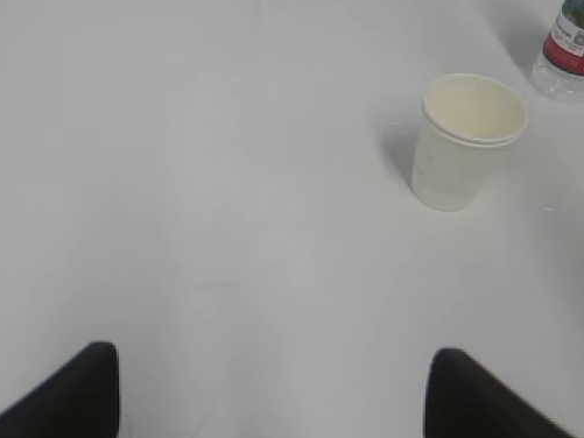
<question>Tell me which of pixel (x=226, y=365) and pixel (x=173, y=149) is more distant from the lens.</question>
<answer>pixel (x=173, y=149)</answer>
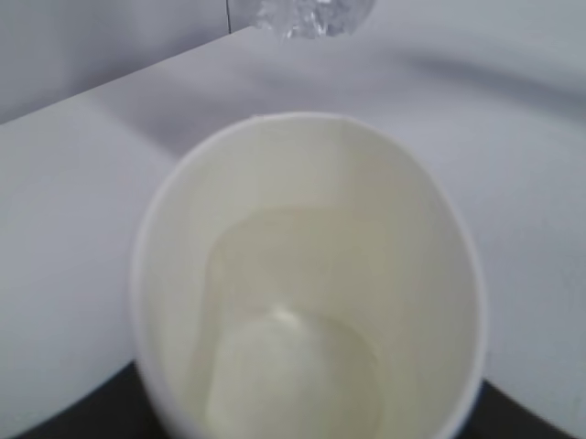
<question>Tell me which of pixel (x=123, y=98) and pixel (x=496, y=64) is more distant from the lens.</question>
<answer>pixel (x=496, y=64)</answer>
